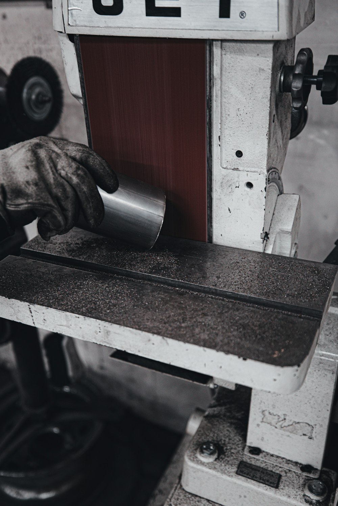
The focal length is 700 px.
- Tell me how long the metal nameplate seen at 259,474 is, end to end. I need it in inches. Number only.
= 2.1
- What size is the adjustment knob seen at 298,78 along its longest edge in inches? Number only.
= 2.7
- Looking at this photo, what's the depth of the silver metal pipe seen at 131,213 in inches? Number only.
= 32.3
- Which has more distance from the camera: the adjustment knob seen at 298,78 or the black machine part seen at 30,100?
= black machine part
